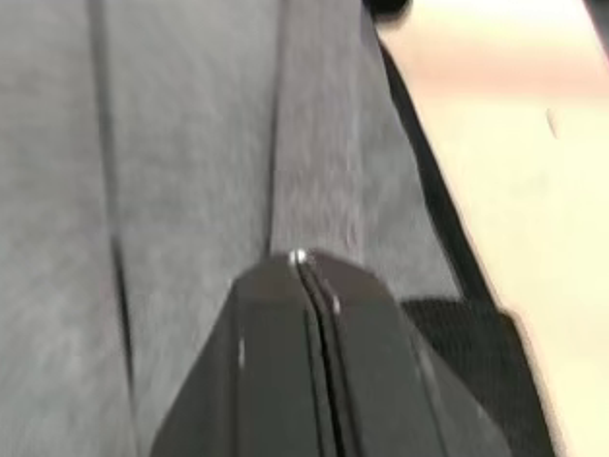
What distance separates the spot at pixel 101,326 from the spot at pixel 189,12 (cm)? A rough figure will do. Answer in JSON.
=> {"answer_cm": 8}
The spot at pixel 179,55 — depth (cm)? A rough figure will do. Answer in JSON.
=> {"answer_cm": 15}
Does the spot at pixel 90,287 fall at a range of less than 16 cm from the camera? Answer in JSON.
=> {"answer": true}
